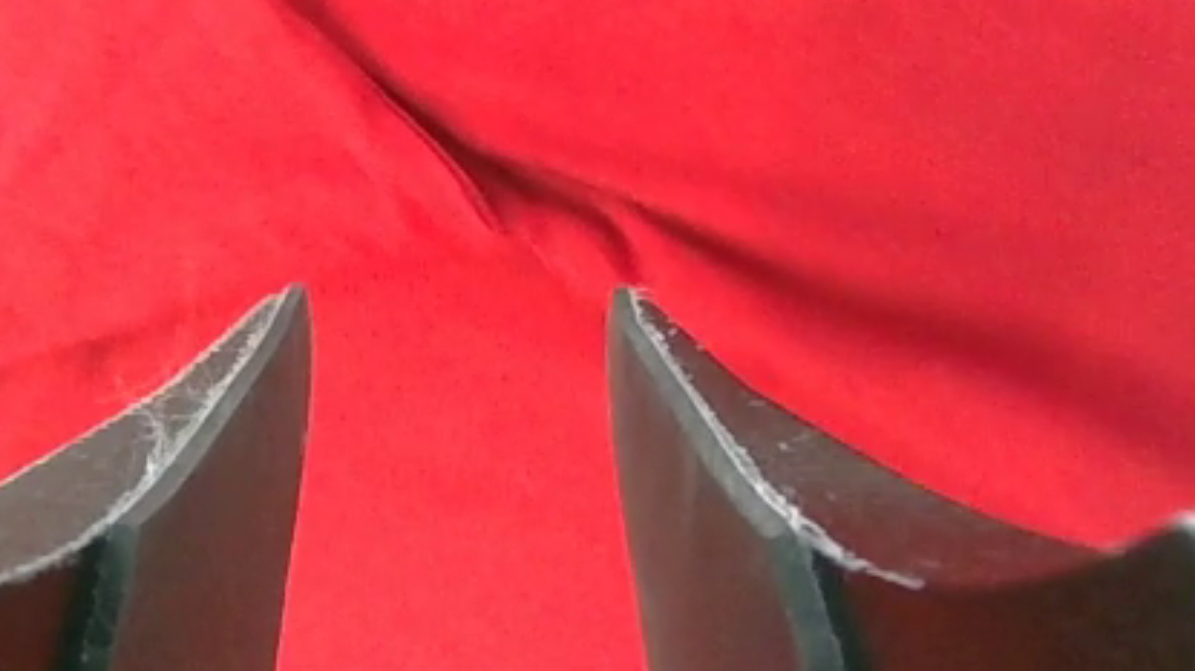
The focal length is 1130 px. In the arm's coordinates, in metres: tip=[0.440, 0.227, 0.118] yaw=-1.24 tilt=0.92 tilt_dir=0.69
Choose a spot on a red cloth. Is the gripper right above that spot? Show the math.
Red cloth: at (447, 15)
Where the gripper would land: (651, 258)
Error right in the picture ~ -0.047 m
Error up in the picture ~ 0.053 m
Picture right, in the arm's axes = (cos(yaw), sin(yaw)) = (cos(-1.24), sin(-1.24)) = (0.325, -0.946)
Picture up, in the arm's axes = (-sin(yaw), cos(yaw)) = (0.946, 0.325)
Move = error right * picture right + error up * picture up = -0.047 * (0.325, -0.946) + 0.053 * (0.946, 0.325) = (0.035, 0.062) m
Goal = tip + move = (0.440, 0.227) + (0.035, 0.062) = (0.475, 0.289) m
Length of the move = sqrt(0.035**2 + 0.062**2) = 0.071 m
Lined up (within 0.02 m)? 0.071 >= 0.02, so no
